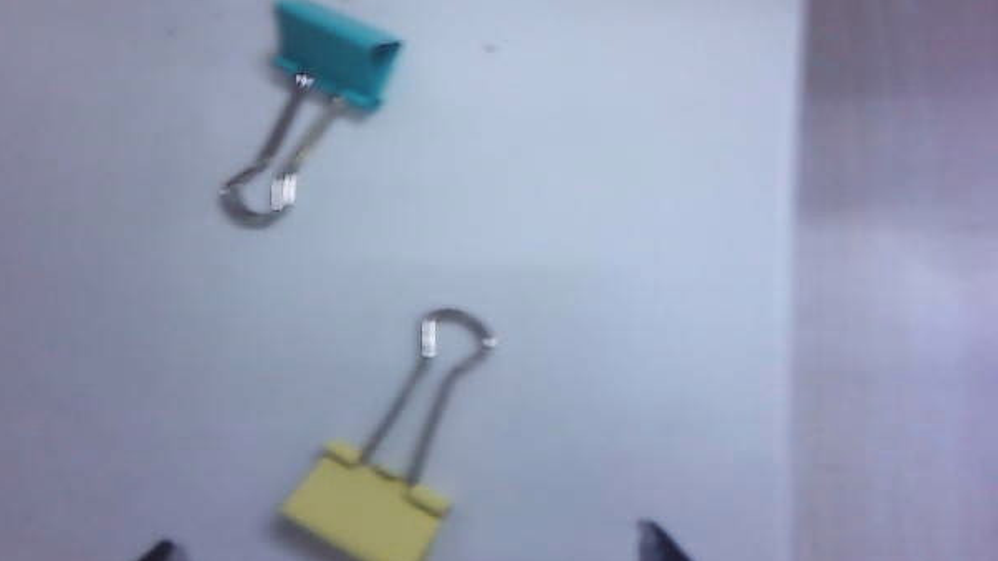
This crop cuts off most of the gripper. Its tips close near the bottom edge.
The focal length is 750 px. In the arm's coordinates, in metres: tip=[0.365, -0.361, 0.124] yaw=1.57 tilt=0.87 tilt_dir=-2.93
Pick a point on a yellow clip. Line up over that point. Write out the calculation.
Yellow clip: pixel (371, 512)
Going straight down, the gripper lands at: (477, 545)
Error right in the picture: about -0.018 m
Error up in the picture: about 0.005 m
Picture right, in the arm's axes = (cos(yaw), sin(yaw)) = (cos(1.57), sin(1.57)) = (0.001, 1.000)
Picture up, in the arm's axes = (-sin(yaw), cos(yaw)) = (-1.000, 0.001)
Move = error right * picture right + error up * picture up = -0.018 * (0.001, 1.000) + 0.005 * (-1.000, 0.001) = (-0.005, -0.018) m
New position = tip + move = (0.365, -0.361) + (-0.005, -0.018) = (0.360, -0.379) m
Distance to move = sqrt((-0.005)^2 + (-0.018)^2) = 0.019 m
Lined up to begin with (within 0.02 m)? 0.019 < 0.02, so yes
